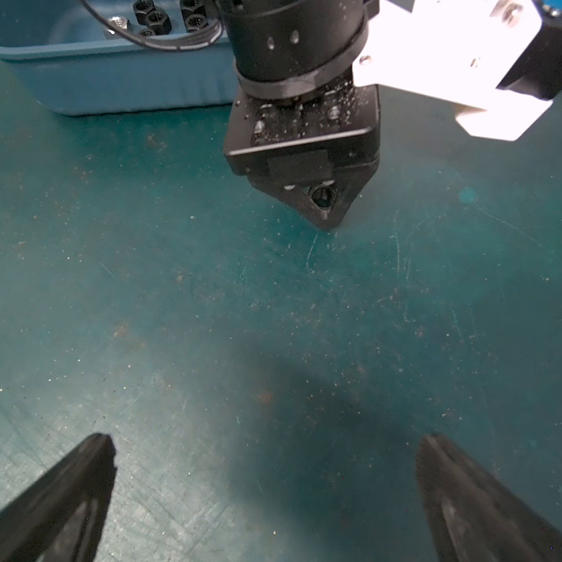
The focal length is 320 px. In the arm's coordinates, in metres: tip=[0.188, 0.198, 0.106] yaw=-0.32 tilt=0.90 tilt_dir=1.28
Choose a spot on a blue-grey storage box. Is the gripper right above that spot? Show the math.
Blue-grey storage box: at (85, 73)
Going straight down, the gripper lands at: (263, 445)
Offset right in the picture ≈ -0.136 m
Offset up in the picture ≈ 0.235 m
Picture right, in the arm's axes = (cos(yaw), sin(yaw)) = (cos(-0.32), sin(-0.32)) = (0.949, -0.315)
Picture up, in the arm's axes = (-sin(yaw), cos(yaw)) = (0.315, 0.949)
Move = offset right × picture right + offset up × picture up = -0.136 × (0.949, -0.315) + 0.235 × (0.315, 0.949) = (-0.055, 0.266) m
New position = tip + move = (0.188, 0.198) + (-0.055, 0.266) = (0.133, 0.464) m
Distance to move = √((-0.055)² + 0.266²) = 0.272 m
Lined up (within 0.02 m)? 0.272 ≥ 0.02, so no
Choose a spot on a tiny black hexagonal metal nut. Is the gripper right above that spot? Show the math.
Tiny black hexagonal metal nut: at (191, 18)
Going straight down, the gripper lands at: (263, 445)
Offset right in the picture ≈ -0.071 m
Offset up in the picture ≈ 0.345 m
Picture right, in the arm's axes = (cos(yaw), sin(yaw)) = (cos(-0.32), sin(-0.32)) = (0.949, -0.315)
Picture up, in the arm's axes = (-sin(yaw), cos(yaw)) = (0.315, 0.949)
Move = offset right × picture right + offset up × picture up = -0.071 × (0.949, -0.315) + 0.345 × (0.315, 0.949) = (0.041, 0.350) m
New position = tip + move = (0.188, 0.198) + (0.041, 0.350) = (0.229, 0.548) m
Distance to move = √(0.041² + 0.350²) = 0.352 m
Lined up (within 0.02 m)? 0.352 ≥ 0.02, so no
